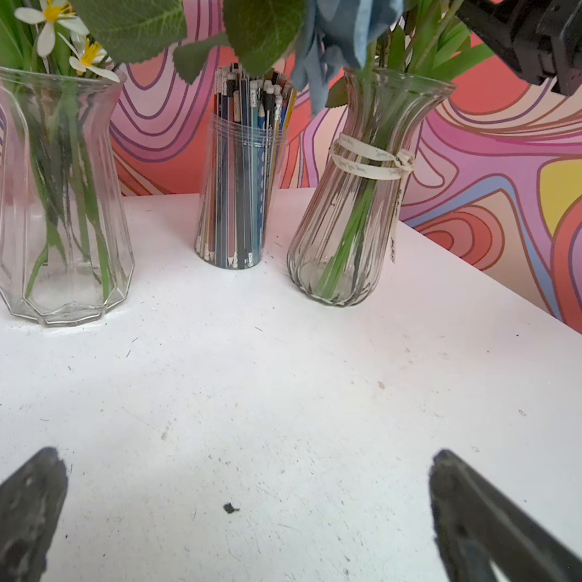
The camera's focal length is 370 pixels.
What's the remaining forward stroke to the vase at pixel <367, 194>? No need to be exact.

Still 27 cm.

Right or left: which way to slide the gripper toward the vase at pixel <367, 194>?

Easy: right.

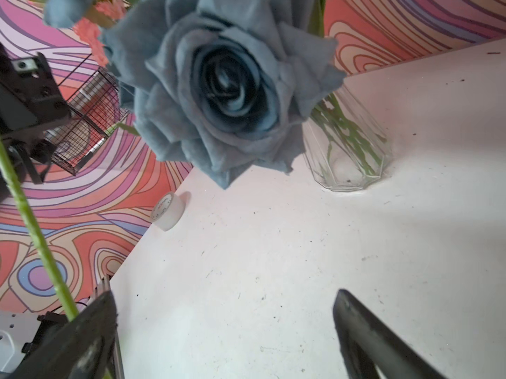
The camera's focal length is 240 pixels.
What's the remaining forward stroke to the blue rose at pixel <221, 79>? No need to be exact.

Still 3 cm.

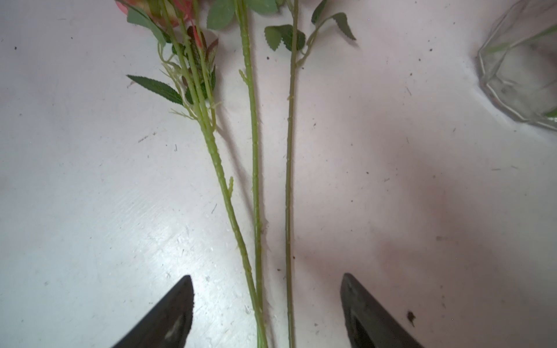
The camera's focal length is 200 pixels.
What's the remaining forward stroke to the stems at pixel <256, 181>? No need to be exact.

Still 8 cm.

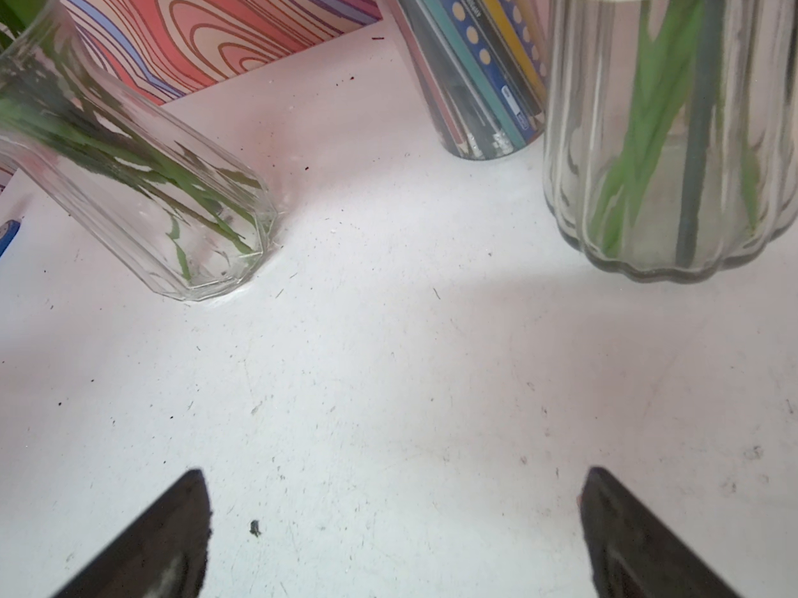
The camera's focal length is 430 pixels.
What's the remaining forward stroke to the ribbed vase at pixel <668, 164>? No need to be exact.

Still 9 cm.

